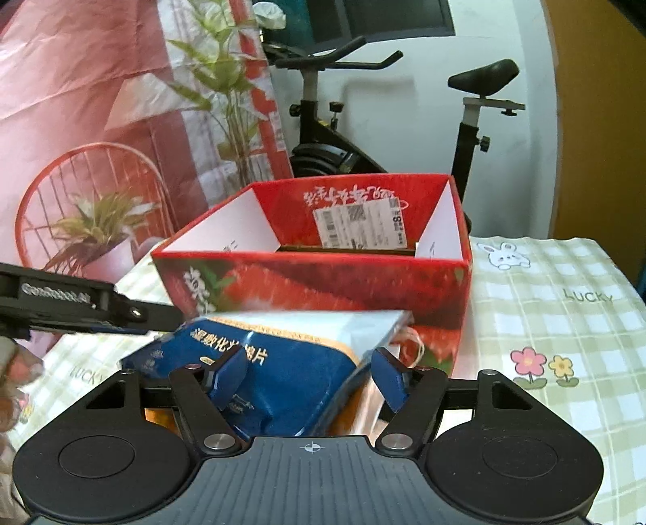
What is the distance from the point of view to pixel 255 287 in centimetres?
25.5

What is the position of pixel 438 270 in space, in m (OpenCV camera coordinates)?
(0.084, -0.008, 0.184)

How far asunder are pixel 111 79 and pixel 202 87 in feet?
0.92

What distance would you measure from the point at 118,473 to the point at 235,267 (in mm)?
218

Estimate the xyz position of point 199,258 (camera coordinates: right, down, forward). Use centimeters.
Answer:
(-10.0, -2.3, 26.2)

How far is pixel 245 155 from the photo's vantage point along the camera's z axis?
0.88m

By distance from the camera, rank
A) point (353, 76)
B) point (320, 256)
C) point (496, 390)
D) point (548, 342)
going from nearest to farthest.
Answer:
point (496, 390), point (320, 256), point (548, 342), point (353, 76)

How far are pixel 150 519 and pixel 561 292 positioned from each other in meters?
0.44

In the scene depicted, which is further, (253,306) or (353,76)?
(353,76)

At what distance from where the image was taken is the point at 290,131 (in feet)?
3.69

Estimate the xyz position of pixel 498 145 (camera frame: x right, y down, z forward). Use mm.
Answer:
(748, -544, 935)

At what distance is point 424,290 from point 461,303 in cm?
2.9

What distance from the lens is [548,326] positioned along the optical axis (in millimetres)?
259

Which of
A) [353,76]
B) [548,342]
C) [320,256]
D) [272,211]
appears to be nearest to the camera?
[320,256]

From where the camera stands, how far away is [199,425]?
6.1 centimetres

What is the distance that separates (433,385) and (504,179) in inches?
50.09

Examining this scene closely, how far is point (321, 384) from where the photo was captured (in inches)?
5.08

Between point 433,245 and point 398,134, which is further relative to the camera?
point 398,134

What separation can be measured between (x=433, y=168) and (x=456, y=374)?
3.687 ft

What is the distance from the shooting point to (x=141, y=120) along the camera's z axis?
0.56m

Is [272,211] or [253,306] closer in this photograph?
[253,306]

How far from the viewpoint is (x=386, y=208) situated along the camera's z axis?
397 mm

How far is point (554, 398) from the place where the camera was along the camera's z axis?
0.19m
